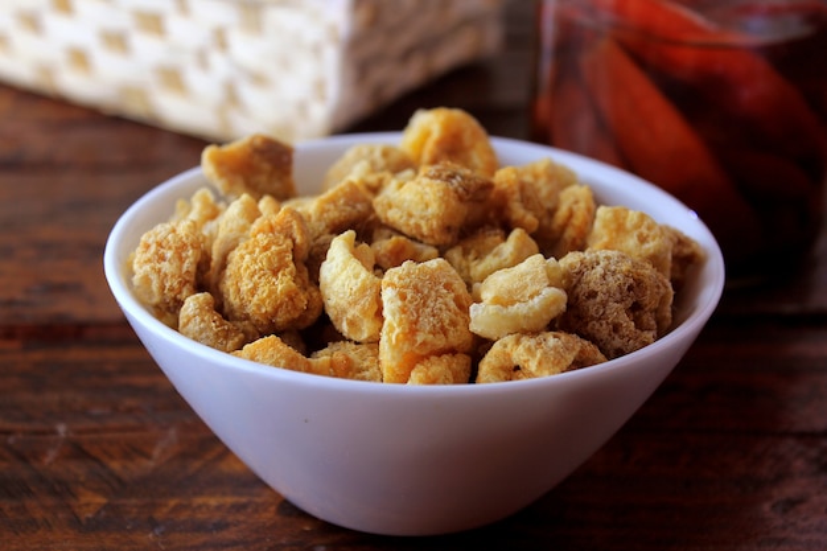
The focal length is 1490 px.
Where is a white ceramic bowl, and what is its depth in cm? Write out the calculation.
Position in the image: (416, 424)
Endpoints: (189, 398), (681, 356)
Size in the image = sqrt((681 - 189)^2 + (398 - 356)^2) = 494 px
Actual size: about 11.0 cm
Depth = focal length * actual size / size in the image = 1490 * 11.0 / 494 = 33.2 cm
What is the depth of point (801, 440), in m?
0.408
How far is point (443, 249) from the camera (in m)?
0.371
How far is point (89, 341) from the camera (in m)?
0.453
